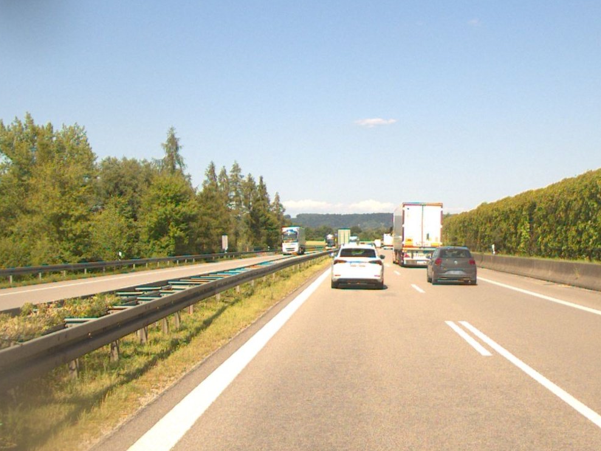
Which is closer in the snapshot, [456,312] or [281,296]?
[456,312]

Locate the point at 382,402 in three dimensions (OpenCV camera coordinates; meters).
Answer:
(0.78, 1.59, 9.24)

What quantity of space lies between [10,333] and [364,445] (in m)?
3.18

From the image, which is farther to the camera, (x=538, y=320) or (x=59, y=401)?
(x=538, y=320)

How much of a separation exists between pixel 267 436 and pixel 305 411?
3.58ft

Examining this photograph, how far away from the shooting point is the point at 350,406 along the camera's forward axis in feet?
29.6

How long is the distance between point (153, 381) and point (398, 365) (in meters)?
3.09

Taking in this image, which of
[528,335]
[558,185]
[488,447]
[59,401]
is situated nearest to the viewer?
[488,447]

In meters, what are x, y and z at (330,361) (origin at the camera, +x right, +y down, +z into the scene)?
(0.38, 1.63, 12.28)

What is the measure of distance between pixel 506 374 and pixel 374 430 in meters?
3.75

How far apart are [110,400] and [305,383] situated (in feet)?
7.33

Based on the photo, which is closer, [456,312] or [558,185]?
[456,312]

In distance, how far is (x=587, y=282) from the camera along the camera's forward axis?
3567 cm

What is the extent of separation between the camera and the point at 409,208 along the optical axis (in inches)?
2465

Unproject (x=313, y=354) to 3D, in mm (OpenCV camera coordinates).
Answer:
(180, 1647, 13133)

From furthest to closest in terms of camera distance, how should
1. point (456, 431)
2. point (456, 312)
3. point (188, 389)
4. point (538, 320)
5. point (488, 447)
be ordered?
point (456, 312)
point (538, 320)
point (188, 389)
point (456, 431)
point (488, 447)

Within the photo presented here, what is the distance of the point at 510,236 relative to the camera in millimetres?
66048

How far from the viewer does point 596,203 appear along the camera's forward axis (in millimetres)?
41021

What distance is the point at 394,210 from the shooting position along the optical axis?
250 ft

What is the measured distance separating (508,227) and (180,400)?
5942 cm

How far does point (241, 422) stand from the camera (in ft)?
26.8

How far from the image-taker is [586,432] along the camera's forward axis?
771 centimetres

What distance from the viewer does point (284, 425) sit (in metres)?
8.08
